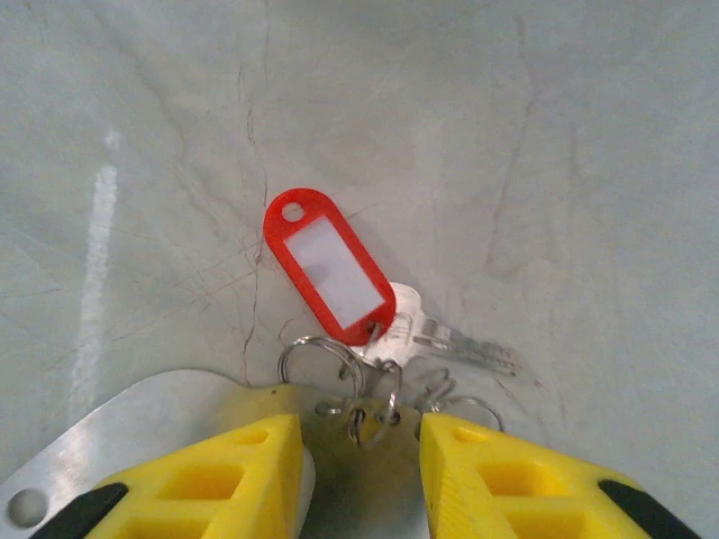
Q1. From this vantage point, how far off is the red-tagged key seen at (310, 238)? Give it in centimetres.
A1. 12.5cm, roughly.

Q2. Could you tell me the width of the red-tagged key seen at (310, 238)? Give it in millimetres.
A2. Around 22mm, I'd say.

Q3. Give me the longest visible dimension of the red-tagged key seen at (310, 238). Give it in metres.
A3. Roughly 0.049m.

